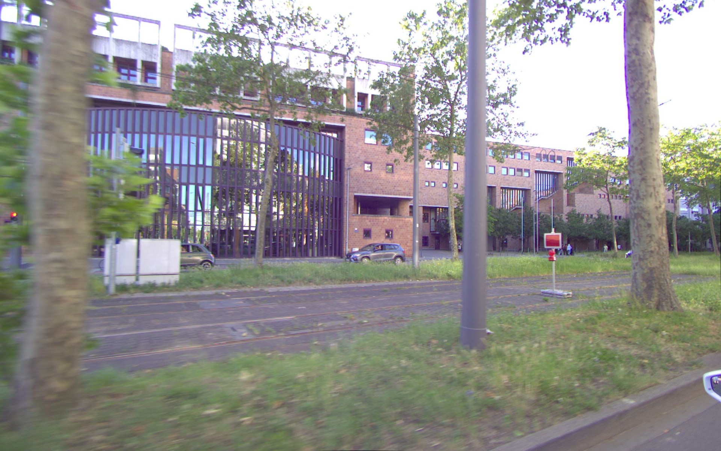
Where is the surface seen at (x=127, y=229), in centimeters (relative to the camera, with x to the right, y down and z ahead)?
(-197, 1, 308)

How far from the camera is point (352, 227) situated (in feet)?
122

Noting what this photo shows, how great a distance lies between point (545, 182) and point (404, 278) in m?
74.7

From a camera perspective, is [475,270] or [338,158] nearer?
[475,270]

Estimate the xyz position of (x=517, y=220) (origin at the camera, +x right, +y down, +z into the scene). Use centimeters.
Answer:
(2528, -131, 6071)

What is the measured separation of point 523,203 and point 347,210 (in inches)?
1457

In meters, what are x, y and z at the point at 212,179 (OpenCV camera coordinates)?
(-12.39, -3.81, 30.37)

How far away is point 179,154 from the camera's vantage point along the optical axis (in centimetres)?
2977

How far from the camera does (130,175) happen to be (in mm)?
2988

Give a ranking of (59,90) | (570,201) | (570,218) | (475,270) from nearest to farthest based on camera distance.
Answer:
(59,90) → (475,270) → (570,218) → (570,201)

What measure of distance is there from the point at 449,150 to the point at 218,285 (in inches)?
585

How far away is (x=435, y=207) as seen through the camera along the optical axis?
229ft

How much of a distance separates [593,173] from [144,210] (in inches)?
1326

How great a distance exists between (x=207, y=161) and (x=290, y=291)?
23373 mm

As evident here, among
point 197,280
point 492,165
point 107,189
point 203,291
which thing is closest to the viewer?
point 107,189

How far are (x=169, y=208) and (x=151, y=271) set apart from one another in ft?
65.5

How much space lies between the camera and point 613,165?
2973cm

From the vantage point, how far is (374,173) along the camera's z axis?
125 feet

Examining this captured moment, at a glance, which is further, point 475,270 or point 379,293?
point 379,293

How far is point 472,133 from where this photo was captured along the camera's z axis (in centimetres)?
468

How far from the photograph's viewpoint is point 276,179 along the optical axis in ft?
107

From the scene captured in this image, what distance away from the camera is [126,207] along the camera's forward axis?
11.1 feet

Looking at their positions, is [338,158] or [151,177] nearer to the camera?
[151,177]
